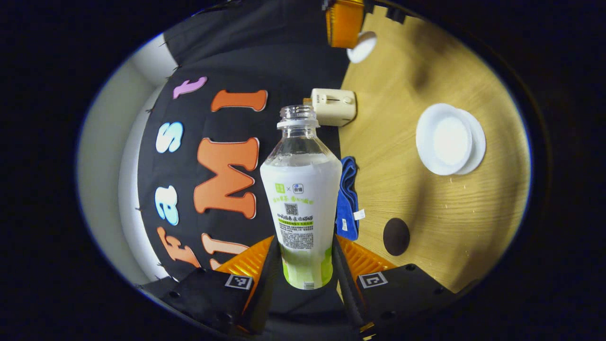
(1) How far from the camera would you say pixel (360, 277) is?
Solution: 6.4 centimetres
(2) Would pixel (254, 231) be more than 80 centimetres from the camera in this shot? True or false?
Solution: false
(3) Give a pixel on a dark round coaster, and its distance along the optical axis in centimeters. (Use "skip" if it's out of view.)
Solution: (396, 237), 24.1 centimetres
(4) Find the cream toaster and give the pixel. (Use "skip" if it's out of view.)
Solution: (334, 106)
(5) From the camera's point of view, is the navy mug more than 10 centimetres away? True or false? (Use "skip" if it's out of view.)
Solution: skip
